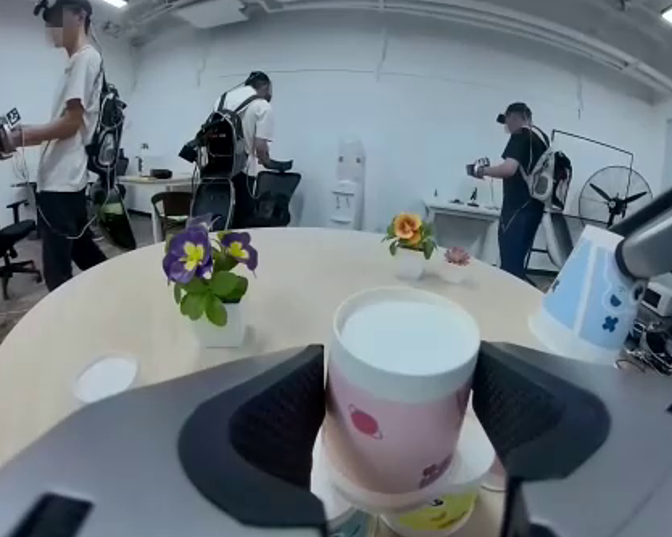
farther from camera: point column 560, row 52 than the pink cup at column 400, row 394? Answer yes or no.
yes
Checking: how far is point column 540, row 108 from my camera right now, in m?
1.693 meters
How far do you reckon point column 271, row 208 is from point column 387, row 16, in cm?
257.0 centimeters
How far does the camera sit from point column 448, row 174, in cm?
227.2 centimeters
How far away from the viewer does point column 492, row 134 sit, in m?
1.981 meters
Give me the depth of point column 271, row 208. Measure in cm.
247.1 centimeters
